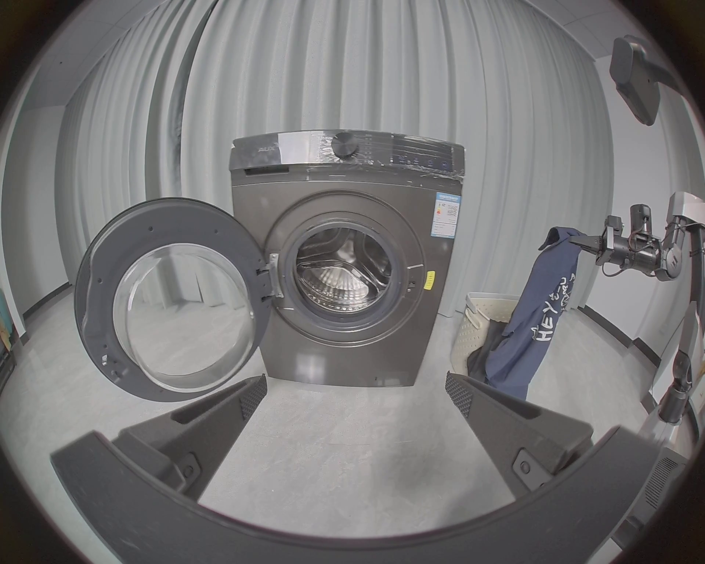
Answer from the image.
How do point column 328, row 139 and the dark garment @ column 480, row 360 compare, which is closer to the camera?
point column 328, row 139
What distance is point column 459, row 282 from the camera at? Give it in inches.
42.5 in
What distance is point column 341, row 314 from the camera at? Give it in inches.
25.2 in
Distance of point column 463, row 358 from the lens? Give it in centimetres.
70.1 cm
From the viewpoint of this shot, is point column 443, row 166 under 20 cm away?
no
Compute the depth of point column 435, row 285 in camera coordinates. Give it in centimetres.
51.1 cm
